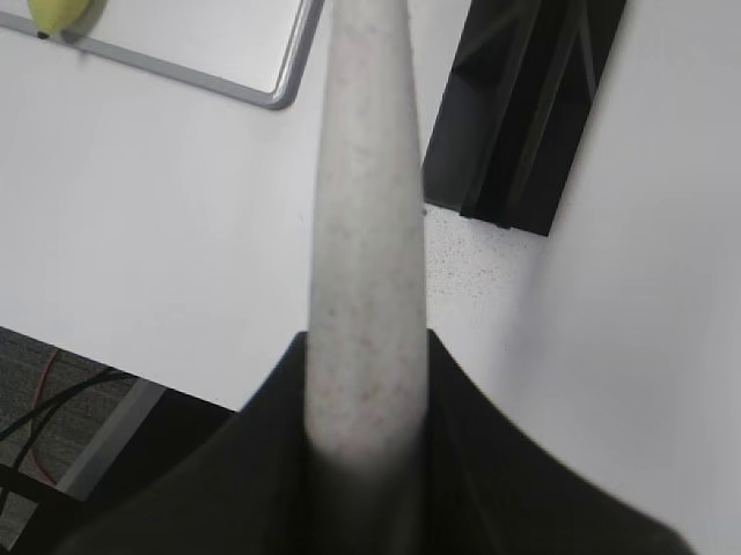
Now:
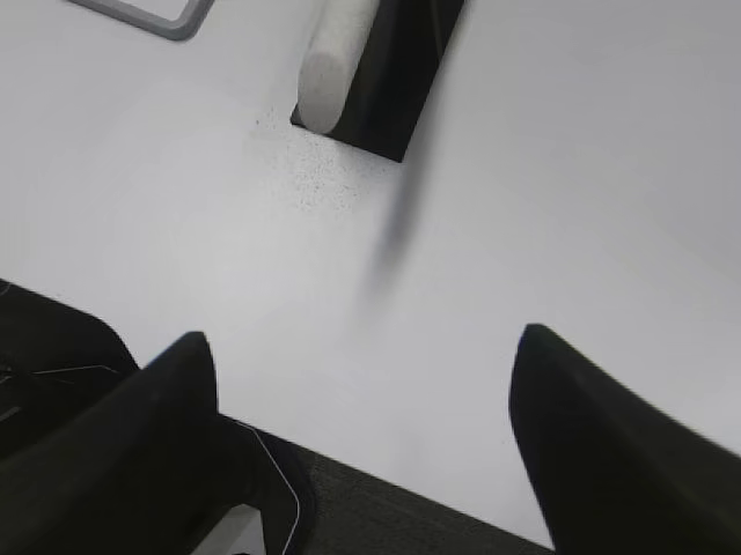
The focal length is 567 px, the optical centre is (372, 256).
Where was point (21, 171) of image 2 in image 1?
[158, 277]
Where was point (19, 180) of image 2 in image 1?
[158, 287]
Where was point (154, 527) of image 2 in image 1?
on the gripper
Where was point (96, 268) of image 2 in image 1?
[246, 370]
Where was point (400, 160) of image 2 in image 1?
[545, 234]
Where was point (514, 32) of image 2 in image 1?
[696, 42]
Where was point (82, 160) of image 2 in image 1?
[211, 260]
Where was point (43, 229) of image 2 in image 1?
[191, 334]
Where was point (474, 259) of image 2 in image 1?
[639, 347]
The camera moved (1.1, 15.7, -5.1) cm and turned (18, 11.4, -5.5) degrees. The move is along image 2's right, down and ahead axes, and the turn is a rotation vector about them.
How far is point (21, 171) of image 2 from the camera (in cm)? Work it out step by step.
Match in image 1: (158, 277)
Lens distortion: small
With the camera's turn undone = (158, 277) rotated by (-18, -11.4, 5.5) degrees = (-14, 446)
Parallax in y = 446 - 171 = 275 px
Pixels from centre = 446 - 256 = 190 px
Depth = (focal length × move down - pixels from centre × move ahead) / parallax = (567 × 15.7 - 190 × (-5.1)) / 275 = (8901.9 - (-969)) / 275 = 9870.9 / 275 = 35.9 cm
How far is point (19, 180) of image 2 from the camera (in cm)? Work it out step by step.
Match in image 1: (158, 287)
Lens distortion: small
With the camera's turn undone = (158, 287) rotated by (-18, -11.4, 5.5) degrees = (-17, 458)
Parallax in y = 458 - 180 = 278 px
Pixels from centre = 458 - 256 = 202 px
Depth = (focal length × move down - pixels from centre × move ahead) / parallax = (567 × 15.7 - 202 × (-5.1)) / 278 = (8901.9 - (-1030.2)) / 278 = 9932.1 / 278 = 35.7 cm
